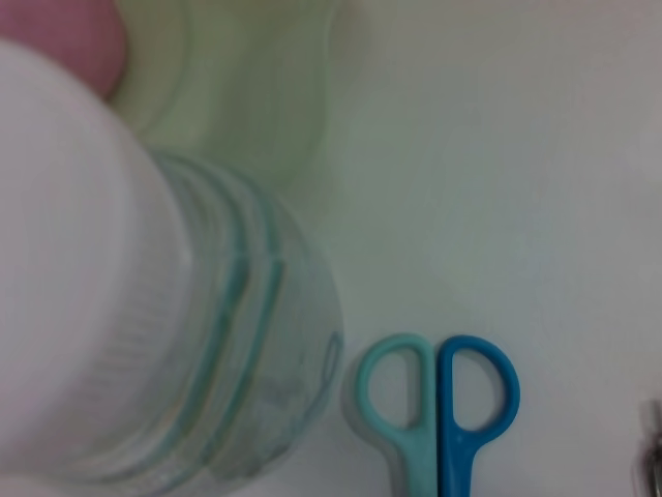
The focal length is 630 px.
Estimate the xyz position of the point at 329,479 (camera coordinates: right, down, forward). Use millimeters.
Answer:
(2, 78, 215)

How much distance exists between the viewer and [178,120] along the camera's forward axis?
0.239 meters

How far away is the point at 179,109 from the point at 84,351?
0.340 ft

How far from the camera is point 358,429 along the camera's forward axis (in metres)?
0.218

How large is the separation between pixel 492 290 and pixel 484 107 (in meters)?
0.070

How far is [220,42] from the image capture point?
0.246 m

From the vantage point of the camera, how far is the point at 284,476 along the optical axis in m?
0.217

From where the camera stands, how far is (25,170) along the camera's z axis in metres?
0.179

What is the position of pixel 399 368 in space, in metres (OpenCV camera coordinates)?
(0.027, 0.041, 0.221)

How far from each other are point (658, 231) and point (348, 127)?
11.8 cm

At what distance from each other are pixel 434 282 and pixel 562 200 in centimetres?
5.6

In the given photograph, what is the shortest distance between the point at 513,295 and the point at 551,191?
0.042m

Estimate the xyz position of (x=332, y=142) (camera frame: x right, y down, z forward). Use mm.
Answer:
(3, -41, 239)

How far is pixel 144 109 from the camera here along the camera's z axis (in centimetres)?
24.1

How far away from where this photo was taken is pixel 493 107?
24.0 cm

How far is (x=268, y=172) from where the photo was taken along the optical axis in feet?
0.768

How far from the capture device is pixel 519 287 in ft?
0.742

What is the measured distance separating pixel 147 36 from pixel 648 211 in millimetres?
199
